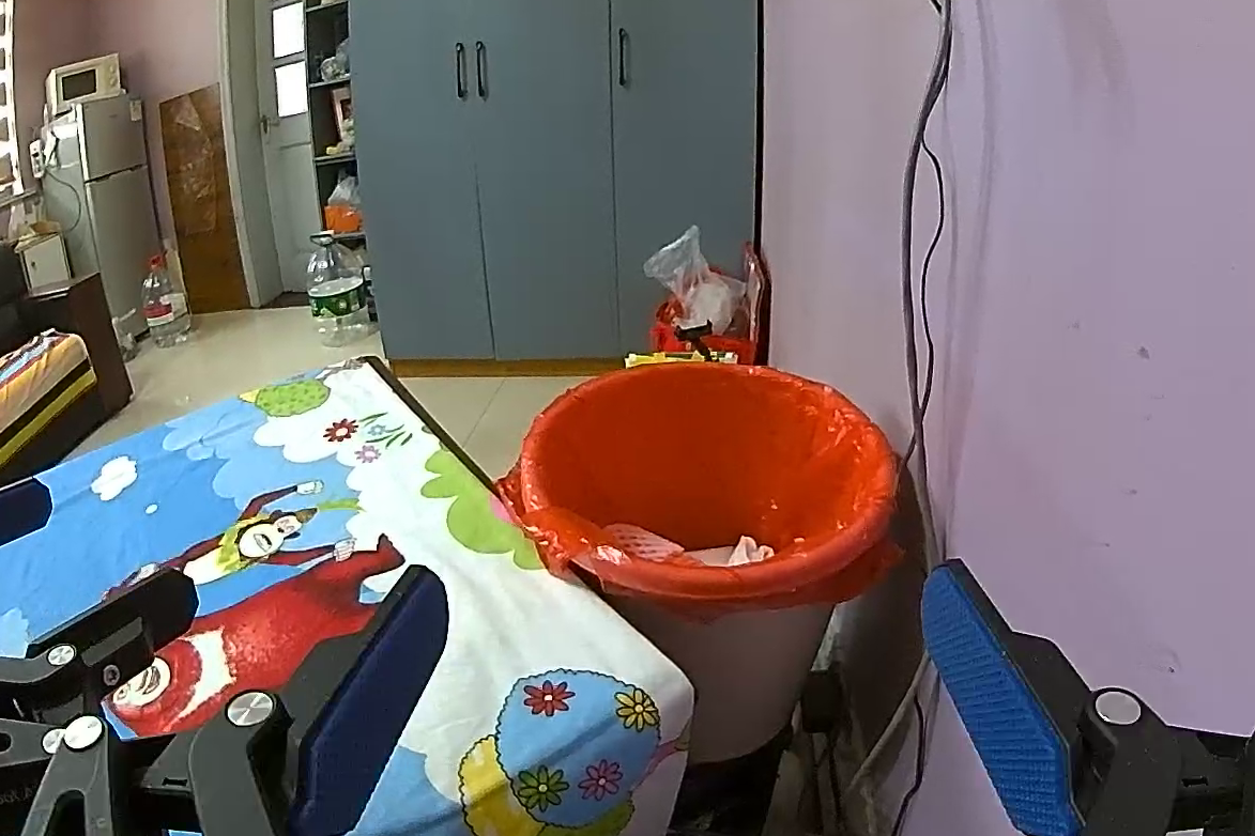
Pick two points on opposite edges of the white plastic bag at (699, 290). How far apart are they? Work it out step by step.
Actual span ~ 27.7 cm
Edges: (664, 247), (729, 326)
Span in the image = sqrt((729 - 664)**2 + (326 - 247)**2) = 102 px
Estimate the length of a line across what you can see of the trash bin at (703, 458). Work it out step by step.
Actual span ~ 26.9 cm
Edges: (621, 371), (819, 642)
Span in the image = sqrt((819 - 621)**2 + (642 - 371)**2) = 336 px
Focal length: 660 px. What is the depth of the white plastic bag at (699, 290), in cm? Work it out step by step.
Depth = focal length * actual span / span in the image = 660 * 27.7 / 102 = 179.2 cm
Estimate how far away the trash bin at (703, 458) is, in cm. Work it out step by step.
Depth = focal length * actual span / span in the image = 660 * 26.9 / 336 = 52.8 cm
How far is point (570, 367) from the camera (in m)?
2.055
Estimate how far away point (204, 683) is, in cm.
28.6
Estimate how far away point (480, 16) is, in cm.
155.4
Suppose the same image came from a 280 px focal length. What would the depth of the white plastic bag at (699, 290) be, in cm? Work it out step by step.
Depth = focal length * actual span / span in the image = 280 * 27.7 / 102 = 76.0 cm
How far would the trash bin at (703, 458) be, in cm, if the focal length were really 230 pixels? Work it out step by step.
Depth = focal length * actual span / span in the image = 230 * 26.9 / 336 = 18.4 cm
